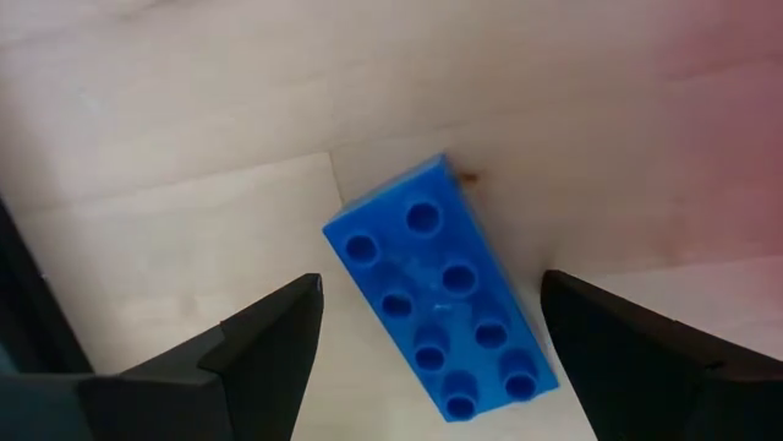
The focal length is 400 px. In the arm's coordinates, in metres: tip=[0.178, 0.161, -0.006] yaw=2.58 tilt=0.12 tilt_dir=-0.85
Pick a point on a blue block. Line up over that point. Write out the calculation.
Blue block: at (441, 308)
Going straight down, the gripper lands at: (431, 293)
Error right in the image ≈ 0.003 m
Error up in the image ≈ 0.003 m
Image right, in the arm's axes = (cos(yaw), sin(yaw)) = (cos(2.58), sin(2.58)) = (-0.846, 0.533)
Image up, in the arm's axes = (-sin(yaw), cos(yaw)) = (-0.533, -0.846)
Move = error right × image right + error up × image up = 0.003 × (-0.846, 0.533) + 0.003 × (-0.533, -0.846) = (-0.004, -0.001) m
Target = tip + move = (0.178, 0.161) + (-0.004, -0.001) = (0.174, 0.160) m
Length of the move = √((-0.004)² + (-0.001)²) = 0.004 m
Already lined up (within 0.02 m)? 0.004 < 0.02, so yes
